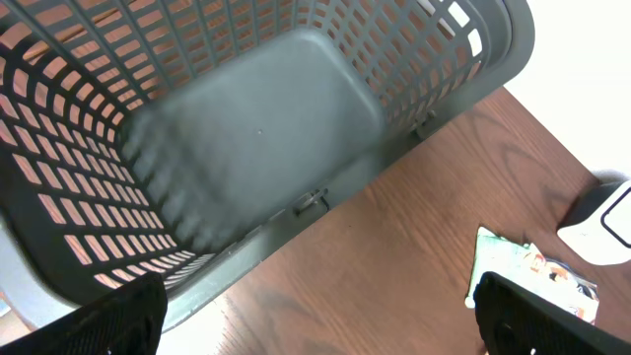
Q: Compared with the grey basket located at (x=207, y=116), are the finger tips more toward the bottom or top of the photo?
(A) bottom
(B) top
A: (A)
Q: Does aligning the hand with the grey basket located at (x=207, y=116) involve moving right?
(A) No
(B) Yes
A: (A)
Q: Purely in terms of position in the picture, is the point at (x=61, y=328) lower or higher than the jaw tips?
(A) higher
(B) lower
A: (B)
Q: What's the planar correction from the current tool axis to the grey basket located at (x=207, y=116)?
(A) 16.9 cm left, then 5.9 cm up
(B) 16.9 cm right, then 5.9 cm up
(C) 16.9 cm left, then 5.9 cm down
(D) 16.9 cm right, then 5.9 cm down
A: (C)
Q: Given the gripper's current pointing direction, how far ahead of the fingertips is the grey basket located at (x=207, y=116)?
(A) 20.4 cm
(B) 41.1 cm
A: (B)
